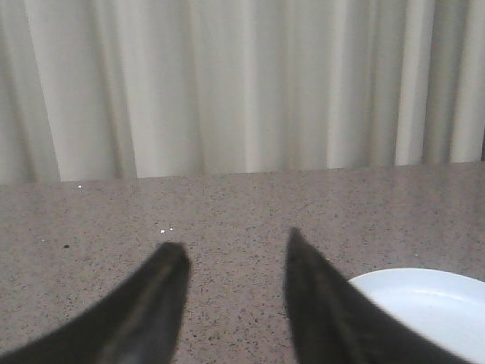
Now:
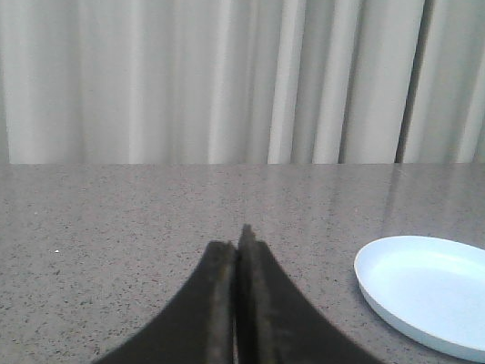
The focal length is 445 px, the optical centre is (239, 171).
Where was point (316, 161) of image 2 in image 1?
[454, 160]
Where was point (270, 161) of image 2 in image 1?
[398, 163]
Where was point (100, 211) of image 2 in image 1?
[221, 228]
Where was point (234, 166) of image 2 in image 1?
[356, 171]
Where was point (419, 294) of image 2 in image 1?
out of view
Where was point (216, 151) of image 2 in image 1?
[336, 155]
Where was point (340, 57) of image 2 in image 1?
[482, 39]
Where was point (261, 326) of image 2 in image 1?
on the gripper
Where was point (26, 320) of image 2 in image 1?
hidden
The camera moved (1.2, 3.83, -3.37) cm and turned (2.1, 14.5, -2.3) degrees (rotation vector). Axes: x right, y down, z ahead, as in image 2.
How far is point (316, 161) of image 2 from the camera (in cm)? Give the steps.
Same point in image 1: (454, 160)
Lens distortion: small
Without the rotation = (454, 160) rotated by (-2.1, -14.5, 2.3) degrees = (328, 182)
Parallax in y = 182 − 161 = 21 px
Pixels from centre = 182 − 171 = 11 px
Depth = (focal length × move down − pixels from centre × move ahead) / parallax = (445 × 3.83 − 11 × (-3.37)) / 21 = (1704.35 − (-37.07)) / 21 = 1741.42 / 21 = 82.9 cm
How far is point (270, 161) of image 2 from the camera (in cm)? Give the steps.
Same point in image 1: (398, 163)
Lens distortion: small
Without the rotation = (398, 163) rotated by (-2.1, -14.5, 2.3) degrees = (279, 183)
Parallax in y = 183 − 161 = 22 px
Pixels from centre = 183 − 171 = 12 px
Depth = (focal length × move down − pixels from centre × move ahead) / parallax = (445 × 3.83 − 12 × (-3.37)) / 22 = (1704.35 − (-40.44)) / 22 = 1744.79 / 22 = 79.3 cm
